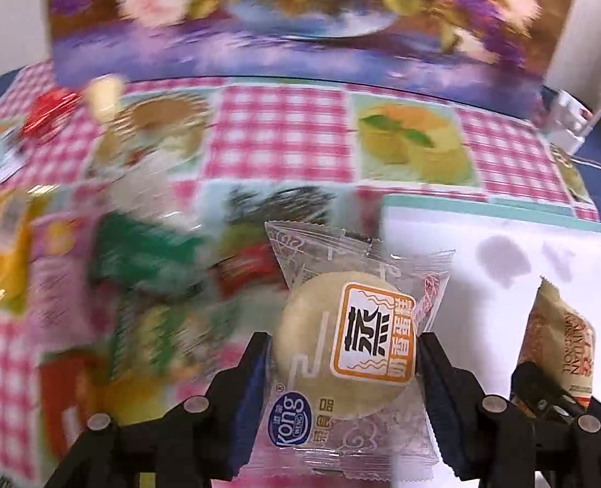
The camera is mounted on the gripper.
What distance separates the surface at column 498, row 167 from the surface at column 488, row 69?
118 millimetres.
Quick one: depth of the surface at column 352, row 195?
259 millimetres.
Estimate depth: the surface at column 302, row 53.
301 millimetres.
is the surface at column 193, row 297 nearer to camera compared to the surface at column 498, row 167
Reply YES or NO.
YES.
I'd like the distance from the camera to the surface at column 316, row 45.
295 millimetres.
